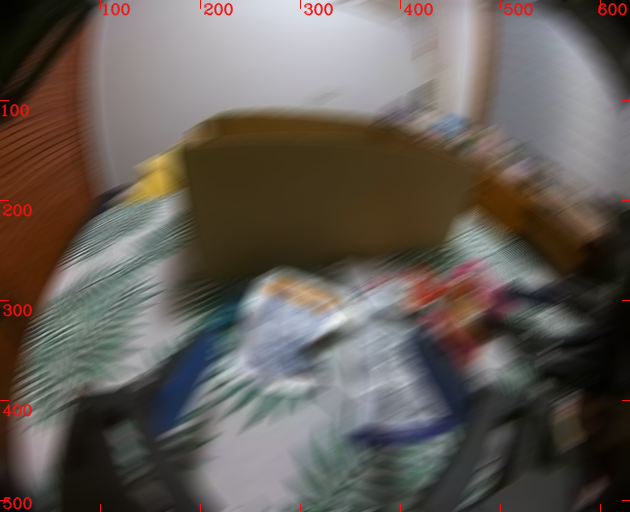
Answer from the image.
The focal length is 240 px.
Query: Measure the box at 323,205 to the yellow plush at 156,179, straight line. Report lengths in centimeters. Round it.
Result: 78
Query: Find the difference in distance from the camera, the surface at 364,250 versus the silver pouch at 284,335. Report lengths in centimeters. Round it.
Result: 9
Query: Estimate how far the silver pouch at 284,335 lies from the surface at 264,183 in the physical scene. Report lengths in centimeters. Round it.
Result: 10
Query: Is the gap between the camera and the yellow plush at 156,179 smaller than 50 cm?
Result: no
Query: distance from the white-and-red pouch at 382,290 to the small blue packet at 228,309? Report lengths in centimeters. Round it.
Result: 12
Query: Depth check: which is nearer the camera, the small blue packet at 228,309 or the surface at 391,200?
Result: small blue packet at 228,309
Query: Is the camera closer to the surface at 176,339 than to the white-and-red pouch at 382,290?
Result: yes
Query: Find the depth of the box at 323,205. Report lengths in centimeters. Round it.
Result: 19
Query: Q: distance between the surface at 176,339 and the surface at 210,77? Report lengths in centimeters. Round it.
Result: 195
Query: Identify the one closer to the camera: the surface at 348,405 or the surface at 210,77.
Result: surface at 348,405
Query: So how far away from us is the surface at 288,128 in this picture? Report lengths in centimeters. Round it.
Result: 34
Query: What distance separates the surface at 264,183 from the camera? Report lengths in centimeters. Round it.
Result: 16
